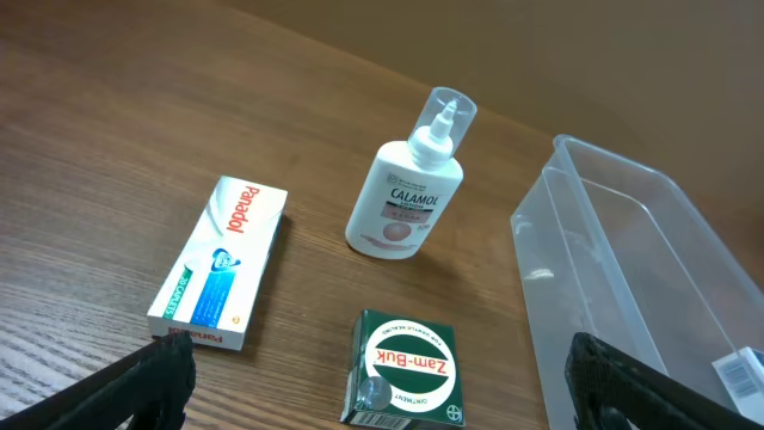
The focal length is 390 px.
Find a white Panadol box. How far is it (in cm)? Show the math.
Location: (203, 305)
Edges: (181, 252), (260, 276)
Size in pixels = √((260 − 181)² + (276 − 252)²) = 83 px
Actual size ≈ 4.9 cm
Depth = focal length × actual size / size in pixels = 390 × 4.9 / 83 = 23.0 cm
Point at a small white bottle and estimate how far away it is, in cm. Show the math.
Location: (414, 177)
Edges: (376, 155), (453, 194)
Size in pixels = √((453 − 376)² + (194 − 155)²) = 86 px
Actual size ≈ 6.0 cm
Depth = focal length × actual size / size in pixels = 390 × 6.0 / 86 = 27.2 cm
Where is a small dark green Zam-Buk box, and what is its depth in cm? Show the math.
Location: (404, 378)
Edges: (349, 365), (459, 381)
Size in pixels = √((459 − 349)² + (381 − 365)²) = 111 px
Actual size ≈ 6.5 cm
Depth = focal length × actual size / size in pixels = 390 × 6.5 / 111 = 22.8 cm
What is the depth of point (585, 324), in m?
0.246
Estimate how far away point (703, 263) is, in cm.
31.6
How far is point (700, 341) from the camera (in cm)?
30.8
